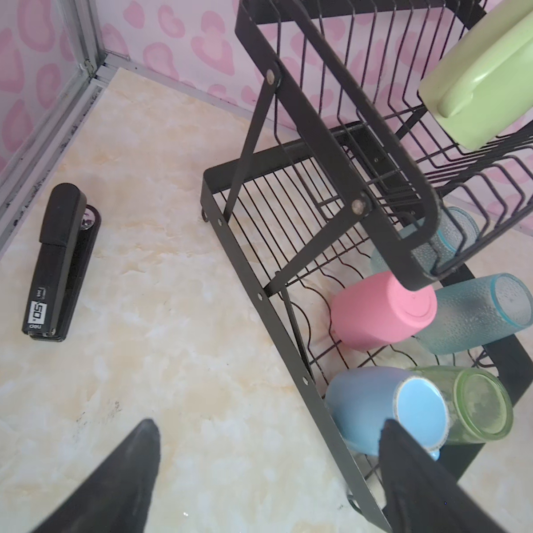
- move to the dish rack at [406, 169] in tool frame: 6.7 cm right, 6.3 cm up and 8.0 cm forward
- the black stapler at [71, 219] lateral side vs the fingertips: left
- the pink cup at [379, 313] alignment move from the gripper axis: 11.9 cm right and 8.8 cm down
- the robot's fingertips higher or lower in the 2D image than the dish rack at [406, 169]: lower
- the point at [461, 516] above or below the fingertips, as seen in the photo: below
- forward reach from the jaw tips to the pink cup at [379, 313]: 18.7 cm
